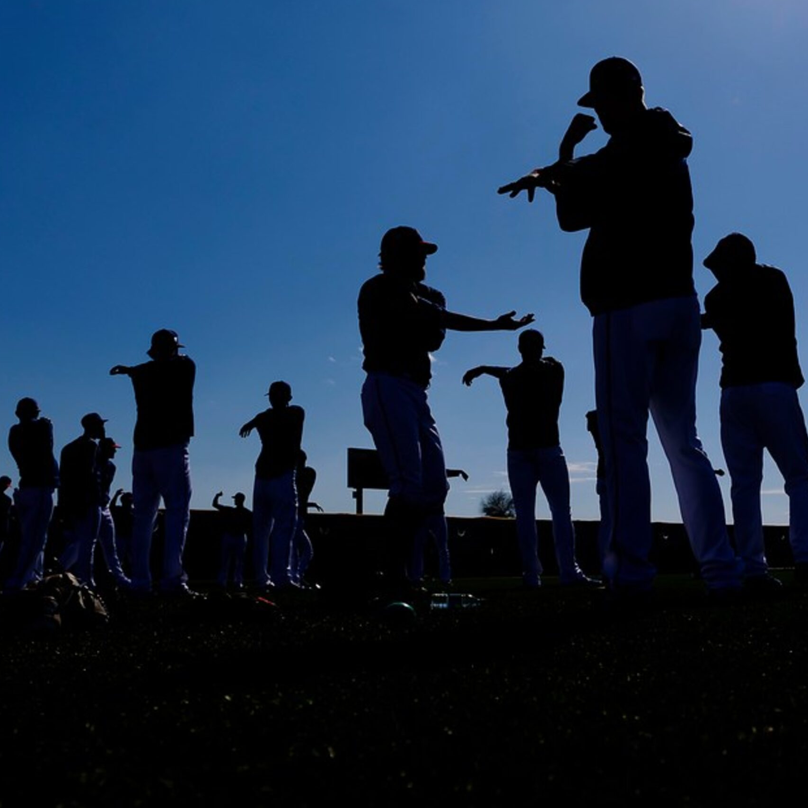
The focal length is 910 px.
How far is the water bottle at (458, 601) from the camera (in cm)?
559.8
